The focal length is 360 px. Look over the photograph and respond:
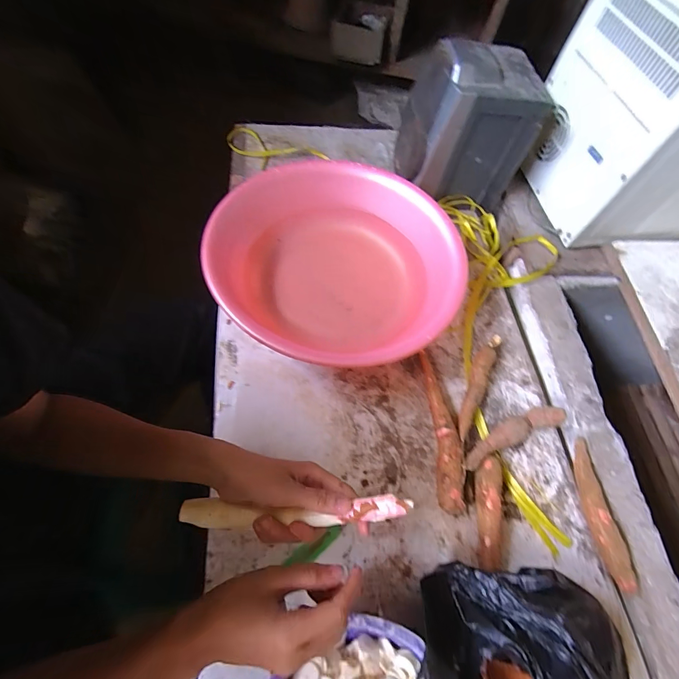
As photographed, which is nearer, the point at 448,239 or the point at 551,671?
the point at 551,671

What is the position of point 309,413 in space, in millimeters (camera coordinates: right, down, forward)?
(-47, 116, 559)

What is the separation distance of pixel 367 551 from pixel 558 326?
0.522m

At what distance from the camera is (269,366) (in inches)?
23.23

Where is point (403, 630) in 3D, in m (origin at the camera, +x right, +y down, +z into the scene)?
(0.070, 0.316, 0.391)

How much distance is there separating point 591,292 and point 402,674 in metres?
0.724

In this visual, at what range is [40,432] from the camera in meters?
0.378

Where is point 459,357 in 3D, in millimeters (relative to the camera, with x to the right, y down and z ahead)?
(213, 32, 639)

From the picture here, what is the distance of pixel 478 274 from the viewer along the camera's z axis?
2.352 ft

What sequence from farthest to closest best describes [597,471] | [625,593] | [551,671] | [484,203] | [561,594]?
[484,203] > [597,471] > [625,593] > [561,594] > [551,671]

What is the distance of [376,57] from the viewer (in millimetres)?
1654

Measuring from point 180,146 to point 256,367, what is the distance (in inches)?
44.13

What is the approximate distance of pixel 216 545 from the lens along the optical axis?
0.472 metres

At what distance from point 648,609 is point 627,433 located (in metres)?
0.897

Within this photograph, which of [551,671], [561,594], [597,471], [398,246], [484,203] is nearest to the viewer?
[551,671]

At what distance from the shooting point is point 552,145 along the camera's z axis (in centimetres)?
76.0

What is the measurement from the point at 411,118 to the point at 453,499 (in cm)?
70.6

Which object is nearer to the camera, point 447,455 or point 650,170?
point 447,455

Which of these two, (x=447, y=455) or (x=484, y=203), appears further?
(x=484, y=203)

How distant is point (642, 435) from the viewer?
3.815ft

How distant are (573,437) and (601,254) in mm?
397

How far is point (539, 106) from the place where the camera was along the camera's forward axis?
623mm

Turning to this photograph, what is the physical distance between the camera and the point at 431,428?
577 mm
